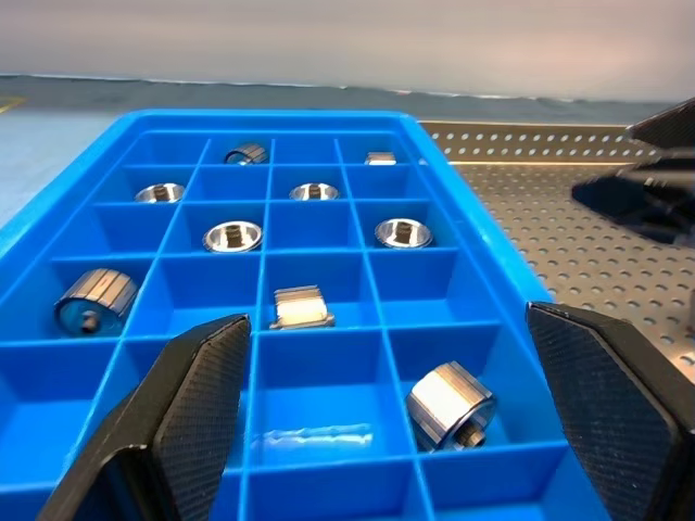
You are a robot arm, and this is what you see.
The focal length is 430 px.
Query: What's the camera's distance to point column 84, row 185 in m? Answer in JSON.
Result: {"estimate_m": 0.240}
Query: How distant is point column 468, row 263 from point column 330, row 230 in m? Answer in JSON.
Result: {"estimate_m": 0.095}
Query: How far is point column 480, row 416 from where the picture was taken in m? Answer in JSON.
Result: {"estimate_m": 0.156}
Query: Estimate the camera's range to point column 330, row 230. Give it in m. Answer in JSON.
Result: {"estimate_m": 0.272}
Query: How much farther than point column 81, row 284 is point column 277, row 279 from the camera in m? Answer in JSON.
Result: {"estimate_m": 0.032}
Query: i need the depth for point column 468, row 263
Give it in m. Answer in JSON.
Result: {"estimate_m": 0.212}
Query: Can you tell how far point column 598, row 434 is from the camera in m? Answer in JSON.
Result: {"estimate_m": 0.075}
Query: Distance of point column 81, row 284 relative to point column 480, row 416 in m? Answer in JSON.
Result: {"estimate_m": 0.177}
